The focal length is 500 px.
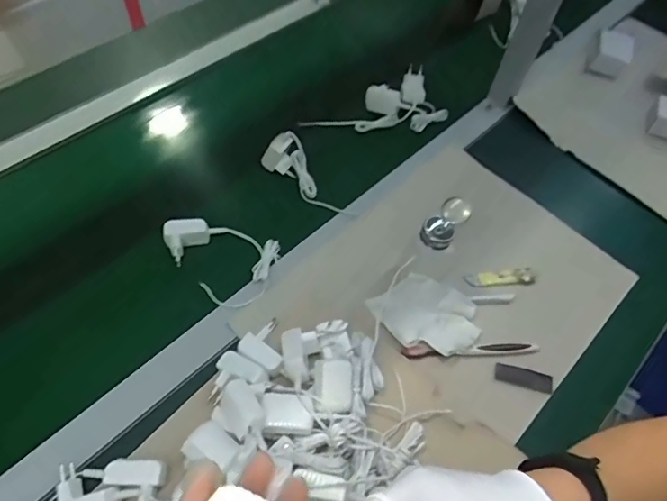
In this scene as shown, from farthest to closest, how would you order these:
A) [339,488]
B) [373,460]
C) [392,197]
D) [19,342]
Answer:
[392,197] → [19,342] → [373,460] → [339,488]

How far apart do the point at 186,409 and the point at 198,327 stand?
117mm

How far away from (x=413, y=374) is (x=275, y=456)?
0.671 feet

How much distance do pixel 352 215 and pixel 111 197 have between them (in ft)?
1.424

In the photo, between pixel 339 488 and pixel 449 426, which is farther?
pixel 449 426

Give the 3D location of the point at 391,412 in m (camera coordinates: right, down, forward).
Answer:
(0.069, 0.195, 0.604)

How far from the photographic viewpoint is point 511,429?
2.024 ft

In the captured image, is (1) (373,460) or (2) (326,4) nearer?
(1) (373,460)

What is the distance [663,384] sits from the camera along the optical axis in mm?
1044

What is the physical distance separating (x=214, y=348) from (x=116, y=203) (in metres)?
0.391

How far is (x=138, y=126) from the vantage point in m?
0.885

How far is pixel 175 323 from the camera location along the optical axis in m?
0.650

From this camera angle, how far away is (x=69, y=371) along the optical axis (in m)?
0.620

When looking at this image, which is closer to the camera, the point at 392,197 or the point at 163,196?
the point at 163,196

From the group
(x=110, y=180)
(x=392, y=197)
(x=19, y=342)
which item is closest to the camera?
(x=19, y=342)

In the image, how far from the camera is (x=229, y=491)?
0.806 ft

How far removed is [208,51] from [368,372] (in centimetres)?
92.0

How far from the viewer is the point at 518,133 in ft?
2.933

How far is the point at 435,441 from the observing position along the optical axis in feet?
1.944

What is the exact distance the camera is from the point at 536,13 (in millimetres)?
961

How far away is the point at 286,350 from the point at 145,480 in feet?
0.651

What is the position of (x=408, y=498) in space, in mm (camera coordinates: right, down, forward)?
(37, 123, 249)

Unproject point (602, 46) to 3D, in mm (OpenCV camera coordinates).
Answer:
(545, -413, 1015)
